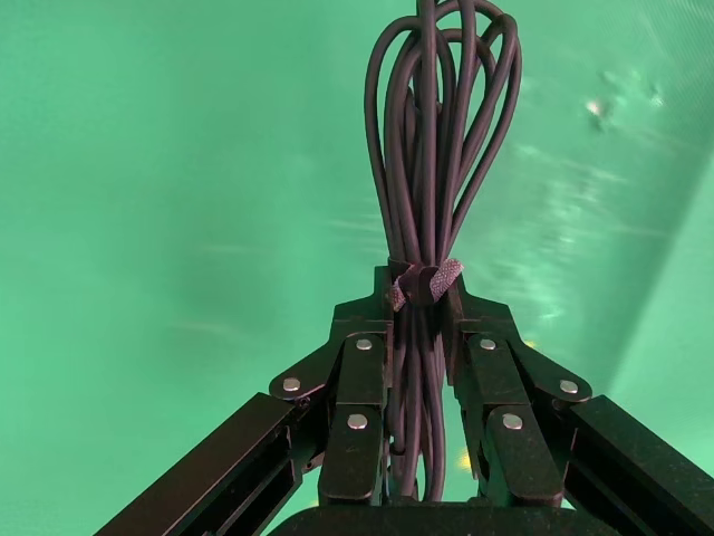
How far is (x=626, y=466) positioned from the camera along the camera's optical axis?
84 millimetres

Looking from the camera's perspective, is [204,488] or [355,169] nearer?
[204,488]

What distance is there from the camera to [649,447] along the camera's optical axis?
0.086 m

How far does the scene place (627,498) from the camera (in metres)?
0.086

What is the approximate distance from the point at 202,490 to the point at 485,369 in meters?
0.062

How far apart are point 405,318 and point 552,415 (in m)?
0.057

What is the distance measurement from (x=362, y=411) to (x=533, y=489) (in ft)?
0.111

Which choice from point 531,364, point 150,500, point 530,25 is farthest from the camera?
point 530,25

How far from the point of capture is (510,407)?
0.094 m

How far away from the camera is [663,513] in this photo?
3.08 inches

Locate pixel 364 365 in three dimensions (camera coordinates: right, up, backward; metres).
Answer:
(0.002, -0.022, -0.109)

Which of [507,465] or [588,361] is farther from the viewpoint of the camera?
[588,361]

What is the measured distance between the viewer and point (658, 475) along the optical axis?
0.080 metres

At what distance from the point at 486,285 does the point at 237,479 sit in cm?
16.5

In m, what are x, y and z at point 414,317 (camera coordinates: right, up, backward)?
(0.018, -0.016, -0.148)

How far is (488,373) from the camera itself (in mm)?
104

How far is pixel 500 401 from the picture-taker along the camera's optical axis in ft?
0.314

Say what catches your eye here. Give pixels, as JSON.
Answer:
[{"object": "data cable", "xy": [434, 144]}]
